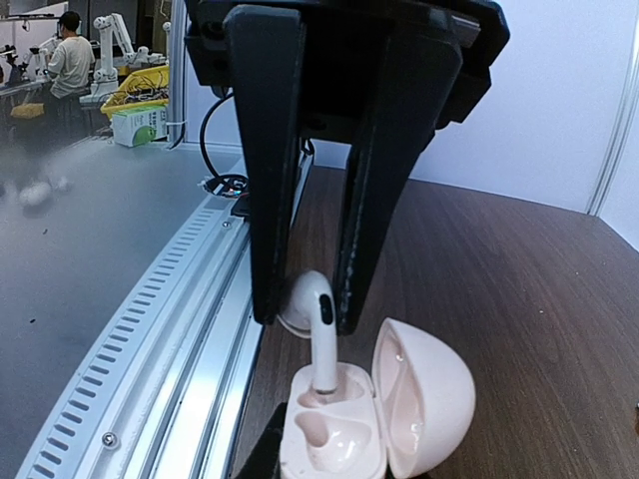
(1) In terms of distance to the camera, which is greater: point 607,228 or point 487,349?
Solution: point 607,228
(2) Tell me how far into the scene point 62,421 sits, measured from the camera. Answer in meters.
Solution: about 0.152 meters
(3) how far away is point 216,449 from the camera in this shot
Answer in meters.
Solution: about 0.168 meters
